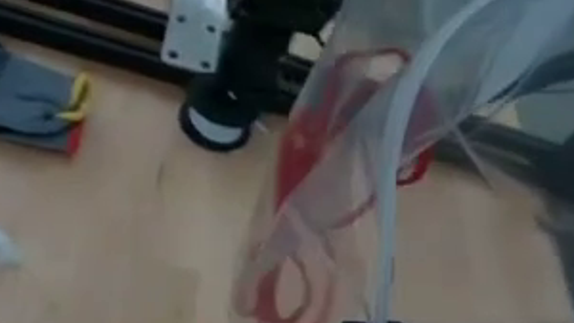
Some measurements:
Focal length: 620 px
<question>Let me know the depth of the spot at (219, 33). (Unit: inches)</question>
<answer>I'd say 24.6 inches.</answer>
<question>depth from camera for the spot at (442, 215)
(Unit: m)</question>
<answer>0.613 metres, roughly.</answer>
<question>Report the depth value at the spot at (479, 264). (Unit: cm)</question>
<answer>It's about 58.5 centimetres away.</answer>
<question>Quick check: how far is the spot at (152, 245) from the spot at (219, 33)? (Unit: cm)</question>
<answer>They're about 24.5 centimetres apart.</answer>
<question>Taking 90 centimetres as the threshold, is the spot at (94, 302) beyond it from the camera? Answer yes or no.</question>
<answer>No</answer>
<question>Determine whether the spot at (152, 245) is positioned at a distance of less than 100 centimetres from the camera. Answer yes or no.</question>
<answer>Yes</answer>
